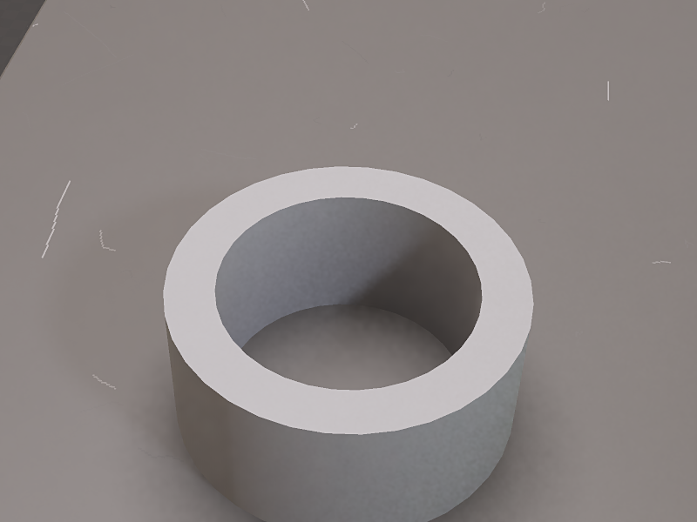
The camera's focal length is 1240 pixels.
Operator: What is the distance between the camera and the spot at (623, 78)? No need to be exact. Say it as you would aloud.
Robot: five hundred seven millimetres
Operator: What's the depth of the spot at (372, 163) in this frame? No need to be exact. Say it as you would aloud.
Robot: four hundred sixty-five millimetres
Operator: Which is farther out, the spot at (7, 318) or the spot at (443, 471)?
Robot: the spot at (7, 318)
